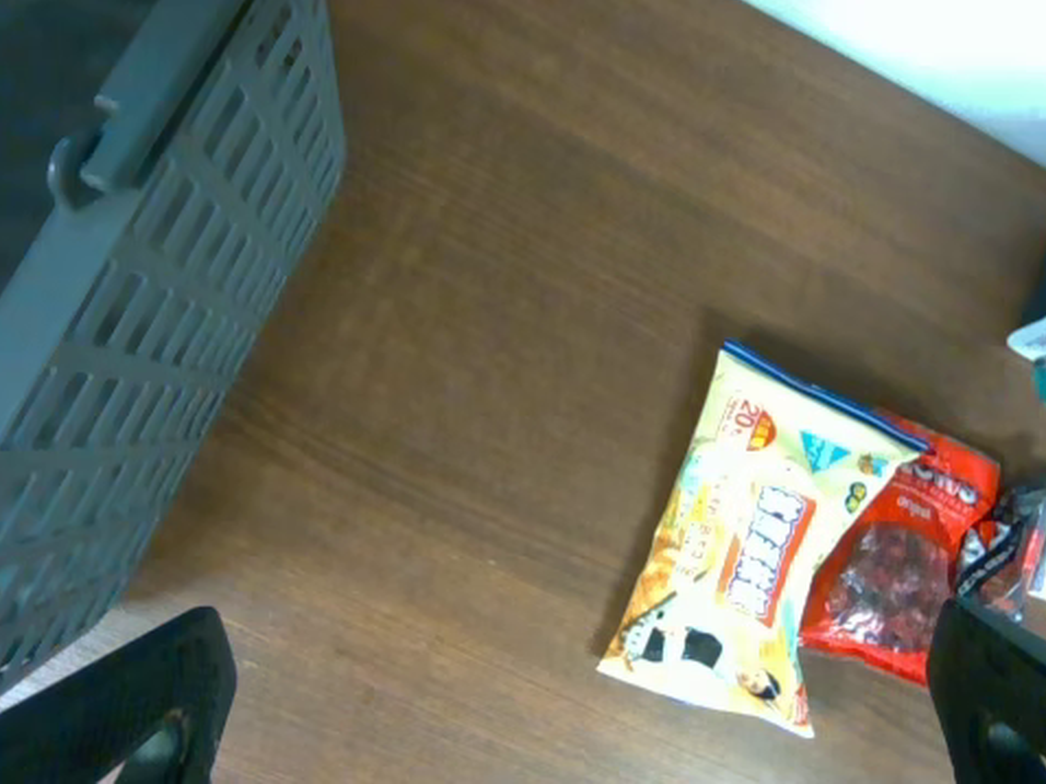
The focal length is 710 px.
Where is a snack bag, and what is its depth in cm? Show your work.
Pixel: (795, 454)
Opposite edges: (702, 706), (824, 392)
Size in pixels = sqrt((824 - 702)^2 + (706 - 392)^2) = 337 px
Physical size: about 20.5 cm
Depth = focal length * physical size / size in pixels = 710 * 20.5 / 337 = 43.2 cm
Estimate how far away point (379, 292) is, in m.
0.456
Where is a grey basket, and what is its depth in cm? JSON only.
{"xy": [47, 445], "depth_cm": 23.4}
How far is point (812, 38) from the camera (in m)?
0.512
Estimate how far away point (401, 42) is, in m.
0.474
